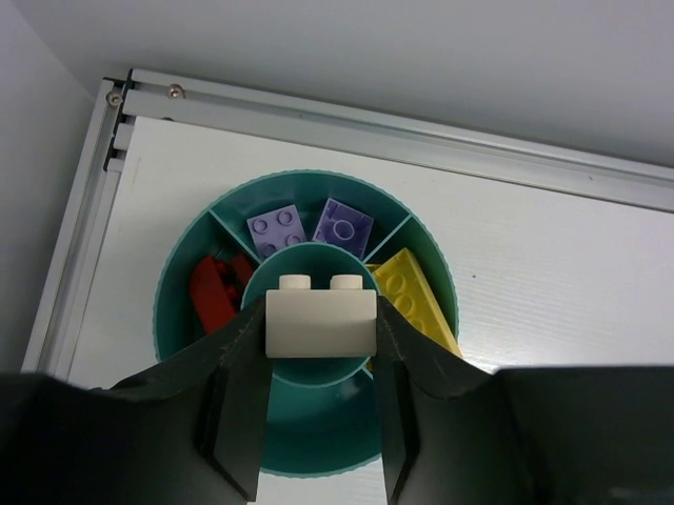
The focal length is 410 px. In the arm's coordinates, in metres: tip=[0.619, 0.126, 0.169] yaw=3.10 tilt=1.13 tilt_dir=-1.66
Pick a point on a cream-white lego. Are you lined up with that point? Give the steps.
Cream-white lego: pixel (321, 325)
Where the gripper would land, going straight down: (322, 304)
Error right in the image ≈ -0.002 m
Error up in the image ≈ -0.009 m
Image right, in the arm's axes = (cos(yaw), sin(yaw)) = (cos(3.10), sin(3.10)) = (-0.999, 0.042)
Image up, in the arm's axes = (-sin(yaw), cos(yaw)) = (-0.042, -0.999)
Move = error right × image right + error up × image up = -0.002 × (-0.999, 0.042) + (-0.009) × (-0.042, -0.999) = (0.002, 0.009) m
New position = tip + move = (0.619, 0.126) + (0.002, 0.009) = (0.621, 0.135) m
Distance to move = √(0.002² + 0.009²) = 0.009 m
Lined up (within 0.02 m)? 0.009 < 0.02, so yes
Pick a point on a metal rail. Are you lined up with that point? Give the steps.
Metal rail: pixel (421, 130)
Where the gripper would land, going straight down: (322, 304)
Error right in the image ≈ 0.091 m
Error up in the image ≈ 0.166 m
Image right, in the arm's axes = (cos(yaw), sin(yaw)) = (cos(3.10), sin(3.10)) = (-0.999, 0.042)
Image up, in the arm's axes = (-sin(yaw), cos(yaw)) = (-0.042, -0.999)
Move = error right × image right + error up × image up = 0.091 × (-0.999, 0.042) + 0.166 × (-0.042, -0.999) = (-0.098, -0.162) m
New position = tip + move = (0.619, 0.126) + (-0.098, -0.162) = (0.521, -0.036) m
Distance to move = √((-0.098)² + (-0.162)²) = 0.189 m
Lined up (within 0.02 m)? 0.189 ≥ 0.02, so no
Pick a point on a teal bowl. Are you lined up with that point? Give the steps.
Teal bowl: pixel (170, 305)
Where the gripper would land, going straight down: (322, 304)
Error right in the image ≈ -0.074 m
Error up in the image ≈ 0.008 m
Image right, in the arm's axes = (cos(yaw), sin(yaw)) = (cos(3.10), sin(3.10)) = (-0.999, 0.042)
Image up, in the arm's axes = (-sin(yaw), cos(yaw)) = (-0.042, -0.999)
Move = error right × image right + error up × image up = -0.074 × (-0.999, 0.042) + 0.008 × (-0.042, -0.999) = (0.074, -0.011) m
New position = tip + move = (0.619, 0.126) + (0.074, -0.011) = (0.693, 0.115) m
Distance to move = √(0.074² + (-0.011)²) = 0.075 m
Lined up (within 0.02 m)? 0.075 ≥ 0.02, so no
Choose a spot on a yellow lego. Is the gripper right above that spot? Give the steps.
Yellow lego: pixel (416, 300)
Where the gripper would land, going straight down: (322, 304)
Error right in the image ≈ 0.054 m
Error up in the image ≈ 0.011 m
Image right, in the arm's axes = (cos(yaw), sin(yaw)) = (cos(3.10), sin(3.10)) = (-0.999, 0.042)
Image up, in the arm's axes = (-sin(yaw), cos(yaw)) = (-0.042, -0.999)
Move = error right × image right + error up × image up = 0.054 × (-0.999, 0.042) + 0.011 × (-0.042, -0.999) = (-0.054, -0.009) m
New position = tip + move = (0.619, 0.126) + (-0.054, -0.009) = (0.565, 0.117) m
Distance to move = √((-0.054)² + (-0.009)²) = 0.055 m
Lined up (within 0.02 m)? 0.055 ≥ 0.02, so no
